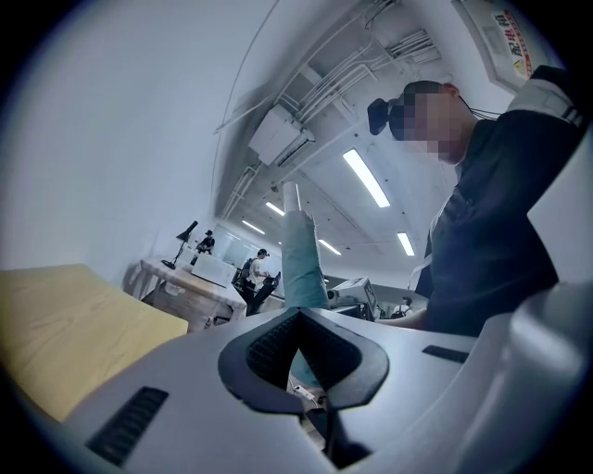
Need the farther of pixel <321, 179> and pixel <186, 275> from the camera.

Of pixel <321, 179> and pixel <186, 275>, the one farther from the camera is pixel <321, 179>.

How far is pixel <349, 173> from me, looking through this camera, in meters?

The scene depth at pixel <349, 173> is 2.59 m.

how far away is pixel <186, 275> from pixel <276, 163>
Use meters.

Going straight from pixel <276, 163> to pixel <186, 275> covers 2.29 m.

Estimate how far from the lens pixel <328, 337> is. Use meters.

Looking through the camera, pixel <328, 337> is about 0.08 m away.

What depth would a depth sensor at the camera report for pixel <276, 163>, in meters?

The scene depth at pixel <276, 163> is 2.42 m.

